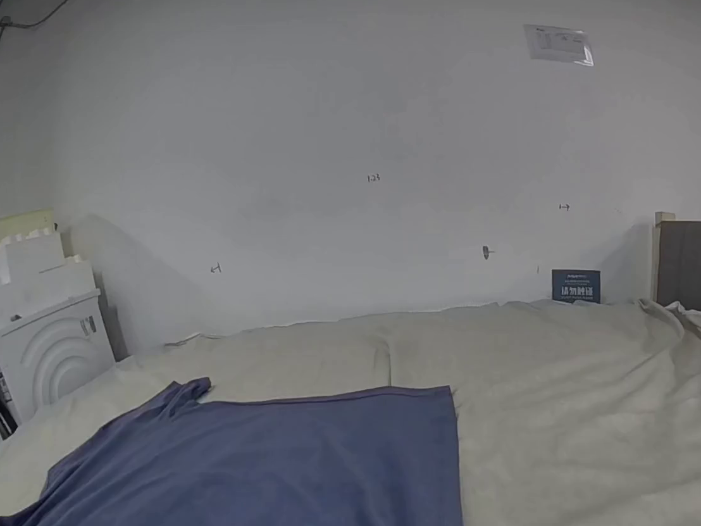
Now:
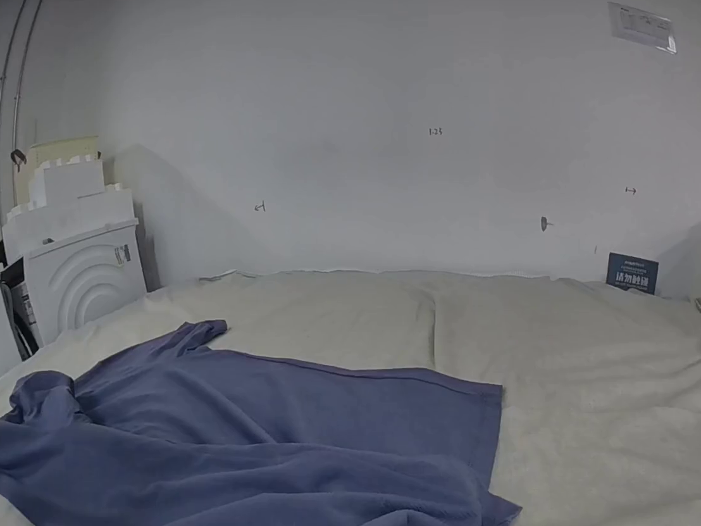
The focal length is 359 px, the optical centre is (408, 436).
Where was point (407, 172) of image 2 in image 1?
[351, 220]
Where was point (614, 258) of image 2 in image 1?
[556, 274]
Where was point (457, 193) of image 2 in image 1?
[400, 234]
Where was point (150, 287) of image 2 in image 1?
[118, 356]
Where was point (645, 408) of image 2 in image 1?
[591, 418]
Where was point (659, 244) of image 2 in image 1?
[598, 253]
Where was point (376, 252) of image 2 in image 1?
[330, 301]
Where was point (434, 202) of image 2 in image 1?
[380, 246]
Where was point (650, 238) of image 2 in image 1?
[589, 249]
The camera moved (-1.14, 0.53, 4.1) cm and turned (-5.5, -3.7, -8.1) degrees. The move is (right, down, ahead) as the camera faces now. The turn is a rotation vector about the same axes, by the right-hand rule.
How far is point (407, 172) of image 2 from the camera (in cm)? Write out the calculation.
Same point in image 1: (351, 220)
Lens distortion: too large to triangulate
Depth by eye ≈ 92.2 cm
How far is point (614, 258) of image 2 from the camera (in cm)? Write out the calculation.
Same point in image 1: (556, 274)
Lens distortion: too large to triangulate
Depth by eye ≈ 92.2 cm
